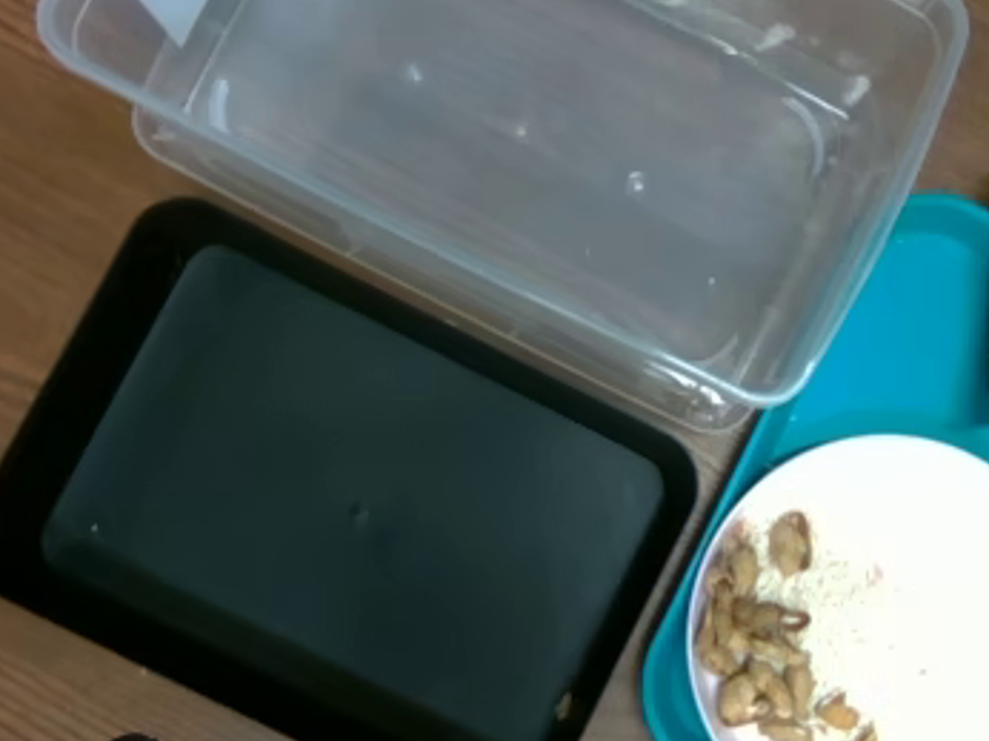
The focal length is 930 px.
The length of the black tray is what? 282 millimeters.
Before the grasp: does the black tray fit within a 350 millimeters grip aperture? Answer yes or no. Yes.
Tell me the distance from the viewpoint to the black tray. 429 millimeters.
